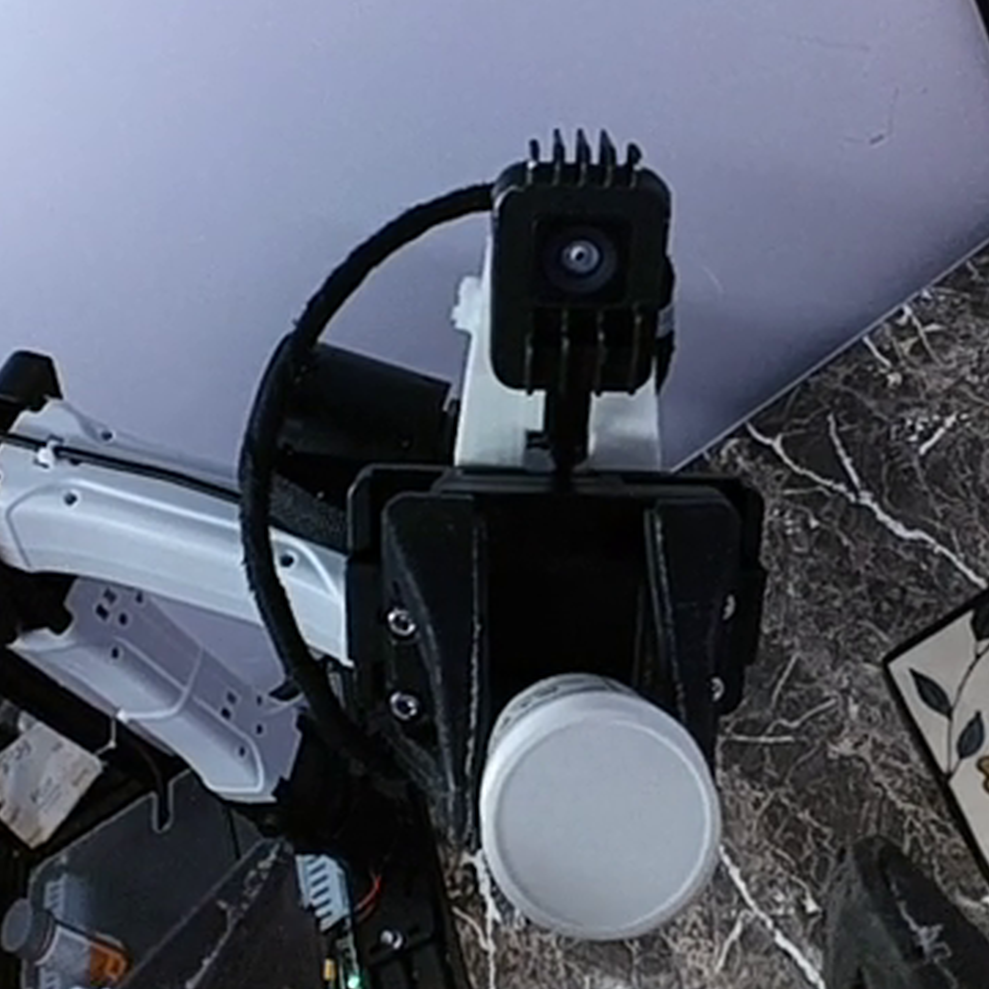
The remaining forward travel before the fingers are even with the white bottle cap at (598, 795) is 13 mm.
